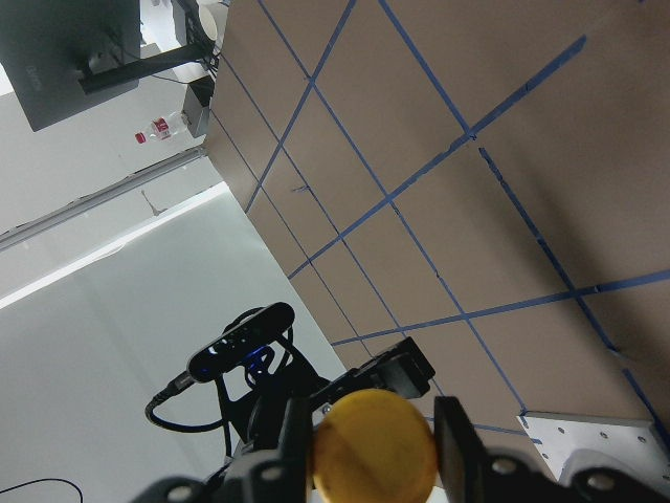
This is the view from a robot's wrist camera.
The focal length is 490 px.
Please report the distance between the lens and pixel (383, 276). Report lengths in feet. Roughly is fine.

Roughly 3 ft.

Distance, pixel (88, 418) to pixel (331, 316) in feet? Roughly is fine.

It's about 5 ft.

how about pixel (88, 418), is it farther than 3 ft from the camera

yes

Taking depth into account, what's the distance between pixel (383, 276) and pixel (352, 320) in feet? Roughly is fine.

Around 1 ft.

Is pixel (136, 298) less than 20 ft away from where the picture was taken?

yes

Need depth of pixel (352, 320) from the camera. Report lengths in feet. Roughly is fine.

Looks like 4 ft.

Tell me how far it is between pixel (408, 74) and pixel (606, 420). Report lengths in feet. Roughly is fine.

It's about 2 ft.

